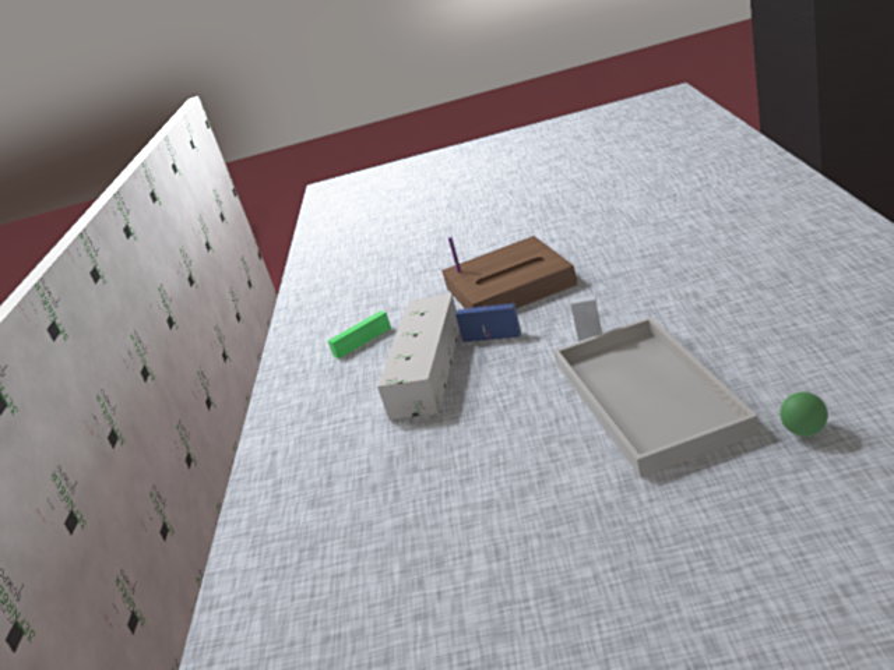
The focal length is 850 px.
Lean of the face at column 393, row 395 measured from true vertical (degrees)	0
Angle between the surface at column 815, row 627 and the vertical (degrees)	90
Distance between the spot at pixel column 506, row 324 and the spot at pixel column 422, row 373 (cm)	15
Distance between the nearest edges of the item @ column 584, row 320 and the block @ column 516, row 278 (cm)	13
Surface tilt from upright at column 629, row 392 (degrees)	90
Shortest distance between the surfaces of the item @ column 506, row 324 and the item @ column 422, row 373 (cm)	1
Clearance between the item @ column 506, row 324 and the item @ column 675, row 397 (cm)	9
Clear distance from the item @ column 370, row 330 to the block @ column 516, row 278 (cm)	10
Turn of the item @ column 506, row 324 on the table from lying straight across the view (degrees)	14
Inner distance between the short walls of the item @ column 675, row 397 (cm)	21
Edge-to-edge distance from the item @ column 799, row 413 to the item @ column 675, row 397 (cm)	2
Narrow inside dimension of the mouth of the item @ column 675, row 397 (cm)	11
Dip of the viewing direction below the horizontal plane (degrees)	28
